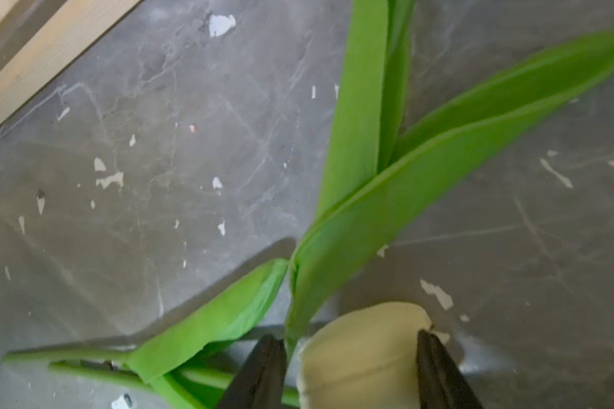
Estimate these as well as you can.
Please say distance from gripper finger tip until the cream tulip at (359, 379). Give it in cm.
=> The fingertips are 0.8 cm from the cream tulip at (359, 379).
